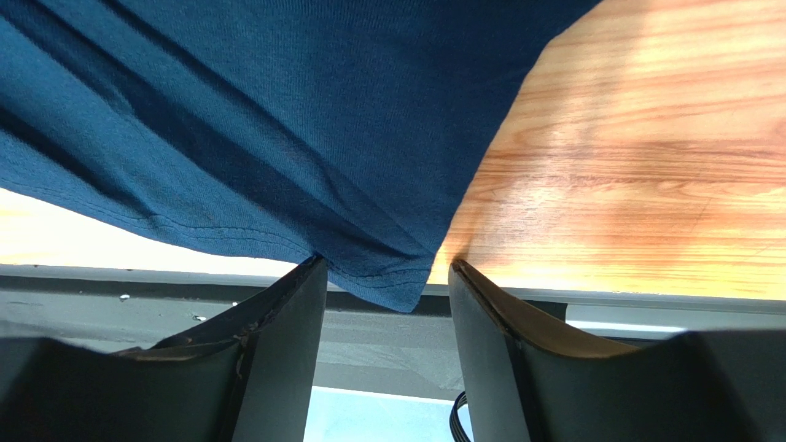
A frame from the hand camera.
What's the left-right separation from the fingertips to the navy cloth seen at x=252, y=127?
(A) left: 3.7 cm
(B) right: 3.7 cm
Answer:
A
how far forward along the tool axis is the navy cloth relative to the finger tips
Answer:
0.7 cm
